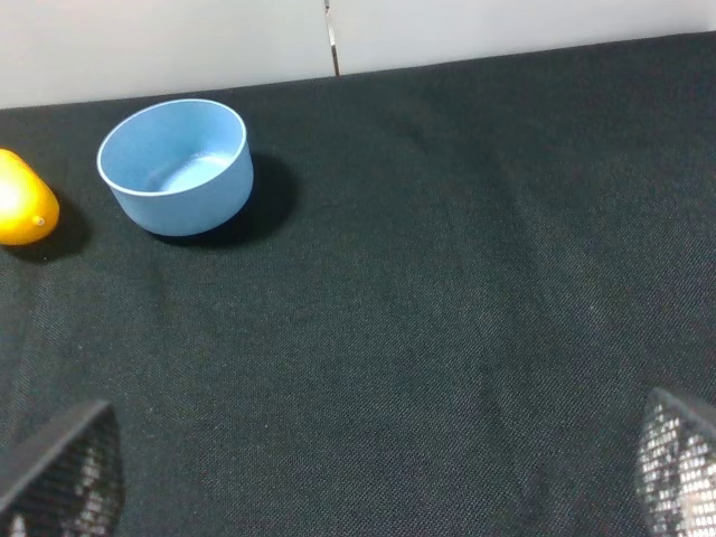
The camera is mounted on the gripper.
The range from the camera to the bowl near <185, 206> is 0.478m.
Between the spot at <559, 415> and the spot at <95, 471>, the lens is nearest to the spot at <95, 471>.
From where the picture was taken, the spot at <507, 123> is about 0.583m away.
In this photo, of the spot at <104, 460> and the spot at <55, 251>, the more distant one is the spot at <55, 251>.
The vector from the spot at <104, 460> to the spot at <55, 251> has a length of 0.471m.
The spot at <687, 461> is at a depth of 0.096m.
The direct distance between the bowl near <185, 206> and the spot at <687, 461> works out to 0.423m.
